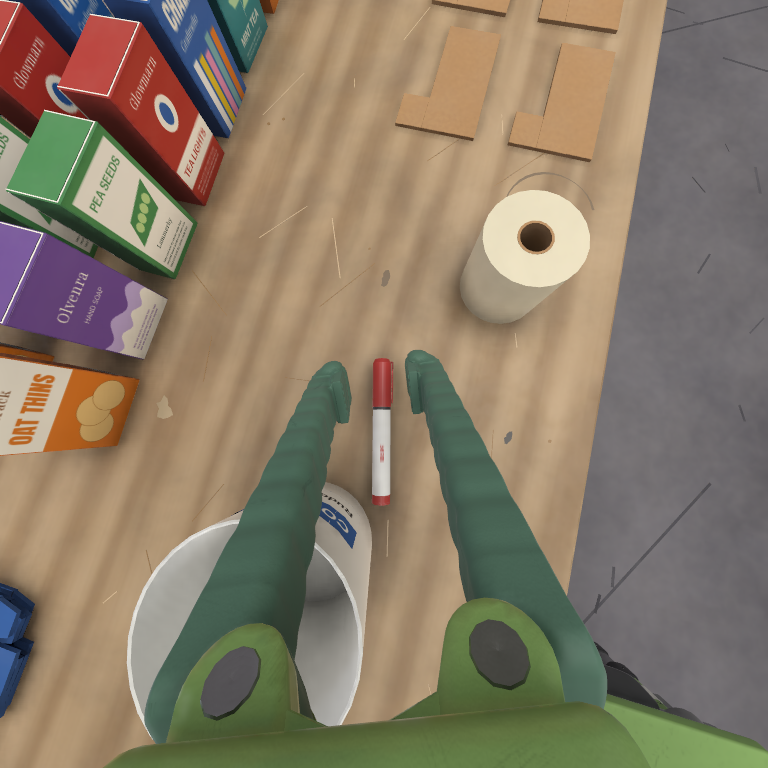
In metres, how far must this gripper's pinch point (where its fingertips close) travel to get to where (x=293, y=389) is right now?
0.105

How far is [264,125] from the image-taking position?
335 millimetres

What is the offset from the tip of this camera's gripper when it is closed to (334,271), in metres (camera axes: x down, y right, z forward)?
(-0.118, -0.048, 0.074)

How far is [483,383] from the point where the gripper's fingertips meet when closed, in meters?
0.116

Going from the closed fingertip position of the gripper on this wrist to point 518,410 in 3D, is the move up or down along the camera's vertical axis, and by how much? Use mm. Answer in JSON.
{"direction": "down", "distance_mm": 28}

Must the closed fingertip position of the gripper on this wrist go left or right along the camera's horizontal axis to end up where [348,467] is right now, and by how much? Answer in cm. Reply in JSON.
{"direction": "left", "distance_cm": 2.9}

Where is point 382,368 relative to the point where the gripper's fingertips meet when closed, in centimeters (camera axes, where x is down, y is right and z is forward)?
(-1.3, 0.4, 3.9)

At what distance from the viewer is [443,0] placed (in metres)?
0.343

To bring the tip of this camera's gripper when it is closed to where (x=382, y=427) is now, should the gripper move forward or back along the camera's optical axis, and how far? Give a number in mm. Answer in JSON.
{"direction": "forward", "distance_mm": 33}

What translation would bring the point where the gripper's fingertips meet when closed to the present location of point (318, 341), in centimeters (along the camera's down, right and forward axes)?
(-4.2, -6.3, 6.4)

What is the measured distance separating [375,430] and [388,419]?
0.016 metres

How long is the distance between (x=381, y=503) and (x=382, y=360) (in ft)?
0.429

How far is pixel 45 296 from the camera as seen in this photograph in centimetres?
21.1

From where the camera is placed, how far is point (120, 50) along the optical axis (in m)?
0.220

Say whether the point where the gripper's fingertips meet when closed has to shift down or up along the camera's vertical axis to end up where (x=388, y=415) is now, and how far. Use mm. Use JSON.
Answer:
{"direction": "down", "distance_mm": 32}

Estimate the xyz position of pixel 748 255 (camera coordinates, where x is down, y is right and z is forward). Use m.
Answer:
(-0.530, 1.504, 1.186)

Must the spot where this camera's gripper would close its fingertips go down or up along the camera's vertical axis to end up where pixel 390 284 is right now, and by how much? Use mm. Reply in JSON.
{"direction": "up", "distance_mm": 103}

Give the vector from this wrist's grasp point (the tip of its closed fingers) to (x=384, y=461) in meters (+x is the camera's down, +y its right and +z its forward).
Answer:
(0.073, 0.006, 0.030)

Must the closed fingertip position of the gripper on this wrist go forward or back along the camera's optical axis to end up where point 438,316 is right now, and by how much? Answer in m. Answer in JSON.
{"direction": "forward", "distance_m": 0.062}

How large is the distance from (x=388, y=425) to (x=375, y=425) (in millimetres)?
12
